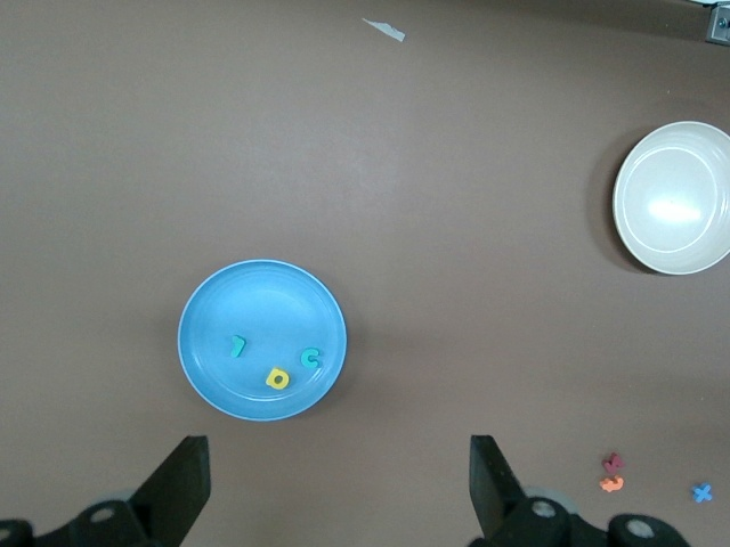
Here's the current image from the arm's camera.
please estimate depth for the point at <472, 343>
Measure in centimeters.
58.2 centimeters
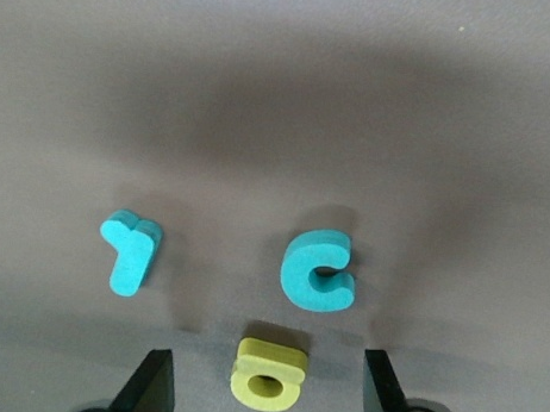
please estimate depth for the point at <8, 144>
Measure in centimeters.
13.6 centimeters
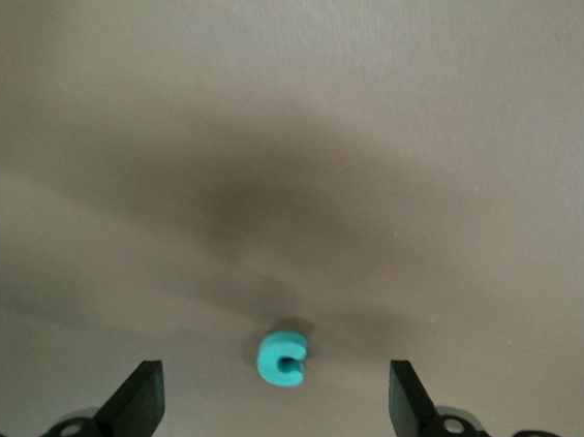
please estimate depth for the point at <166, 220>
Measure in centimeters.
16.5 centimeters
